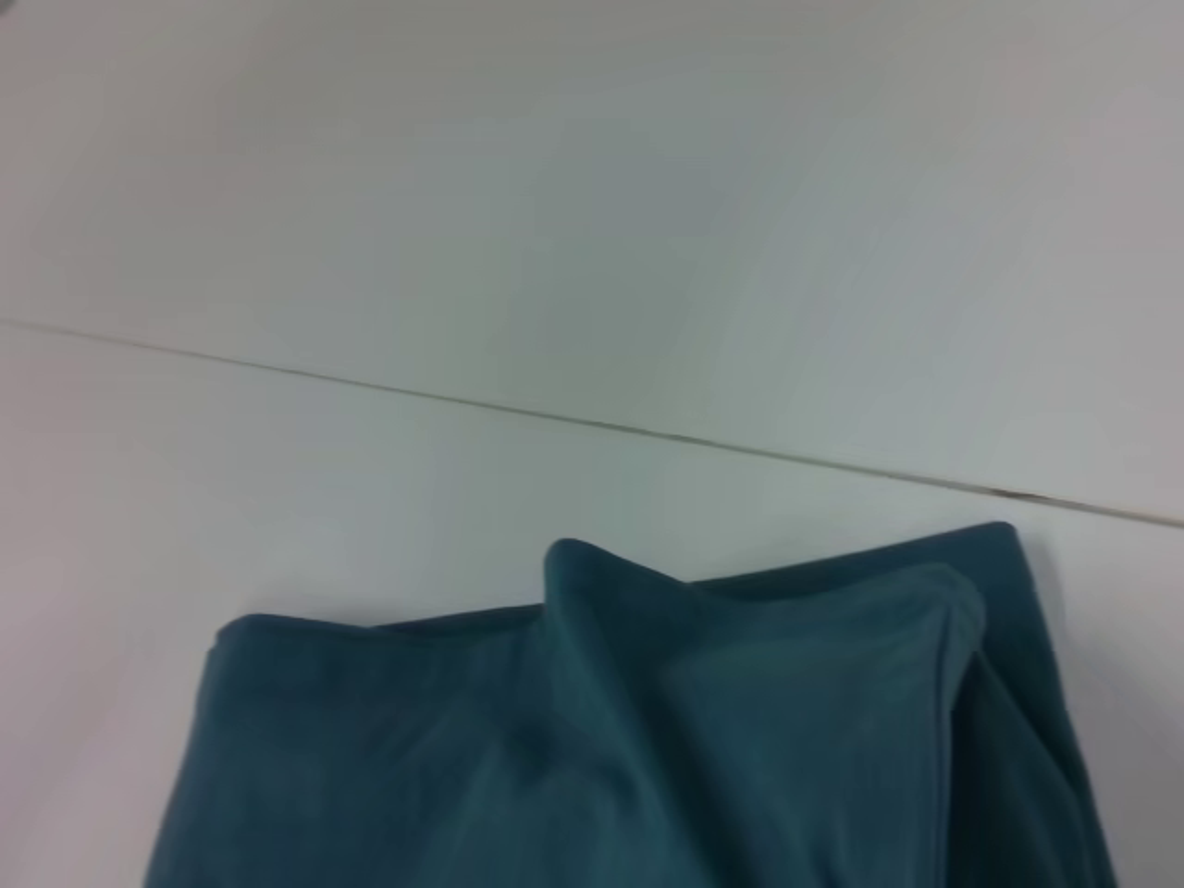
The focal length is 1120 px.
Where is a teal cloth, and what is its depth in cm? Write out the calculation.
Location: (642, 674)
Endpoints: (198, 705), (1062, 705)
Apparent span = 1062 - 198 = 864 px
Real span ≈ 26.2 cm
Depth = focal length · real span / apparent span = 1120 · 26.2 / 864 = 34.0 cm
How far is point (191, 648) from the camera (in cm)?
39.0
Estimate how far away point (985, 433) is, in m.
0.362
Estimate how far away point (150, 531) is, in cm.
43.0
